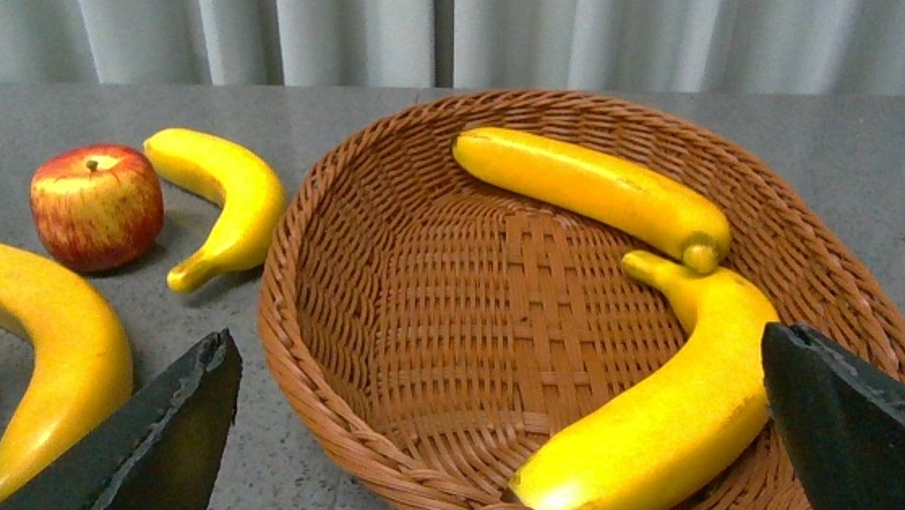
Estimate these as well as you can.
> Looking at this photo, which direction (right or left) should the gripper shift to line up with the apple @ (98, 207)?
left
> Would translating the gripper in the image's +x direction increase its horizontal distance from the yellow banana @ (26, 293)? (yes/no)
yes
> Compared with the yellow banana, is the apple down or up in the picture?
up
